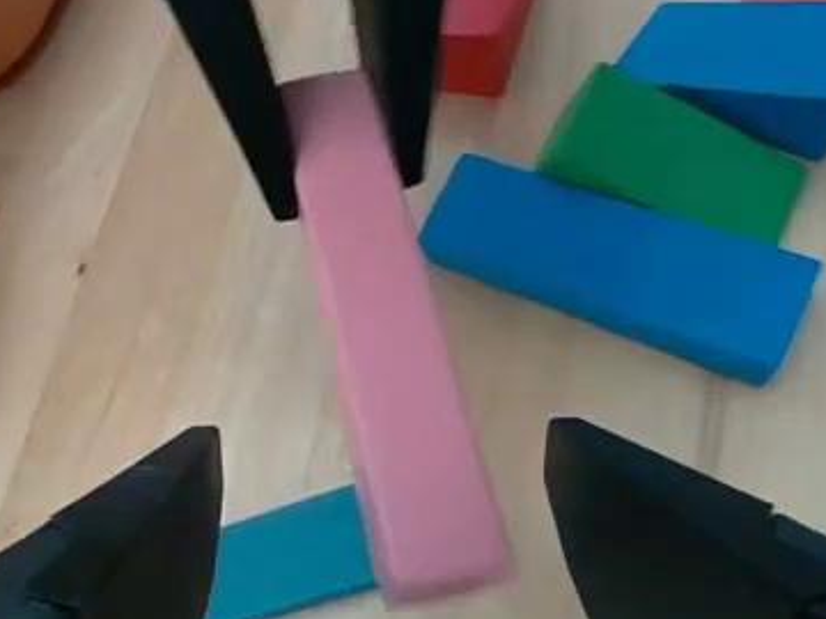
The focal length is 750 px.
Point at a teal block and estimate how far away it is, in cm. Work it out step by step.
Position in the image: (290, 558)
Edge pixels: (266, 511), (295, 610)
Apparent size = √((295 − 266)² + (610 − 511)²) = 103 px
True size ≈ 2.4 cm
Depth = focal length × true size / apparent size = 750 × 2.4 / 103 = 17.5 cm
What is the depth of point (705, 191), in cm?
18.3
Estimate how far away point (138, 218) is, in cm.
24.8
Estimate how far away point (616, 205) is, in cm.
18.4
